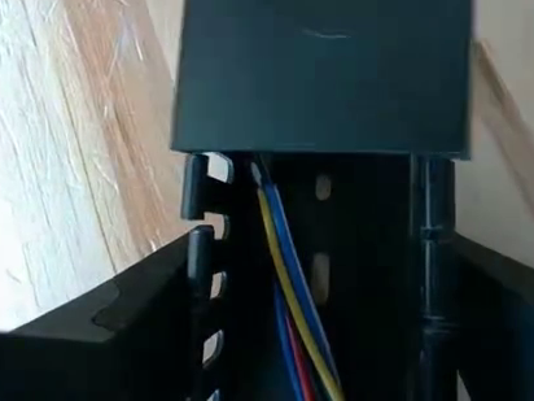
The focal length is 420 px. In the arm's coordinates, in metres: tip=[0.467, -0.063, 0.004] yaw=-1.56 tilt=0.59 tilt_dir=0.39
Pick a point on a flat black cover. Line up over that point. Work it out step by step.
Flat black cover: pixel (327, 44)
Where the gripper would land: (315, 243)
Offset right in the picture ≈ 0.009 m
Offset up in the picture ≈ 0.032 m
Picture right, in the arm's axes = (cos(yaw), sin(yaw)) = (cos(-1.56), sin(-1.56)) = (0.011, -1.000)
Picture up, in the arm's axes = (-sin(yaw), cos(yaw)) = (1.000, 0.011)
Move = offset right × picture right + offset up × picture up = 0.009 × (0.011, -1.000) + 0.032 × (1.000, 0.011) = (0.032, -0.009) m
Goal = tip + move = (0.467, -0.063) + (0.032, -0.009) = (0.499, -0.072) m
Distance to move = √(0.032² + (-0.009)²) = 0.033 m
Lined up before moving (within 0.02 m)? 0.033 ≥ 0.02, so no
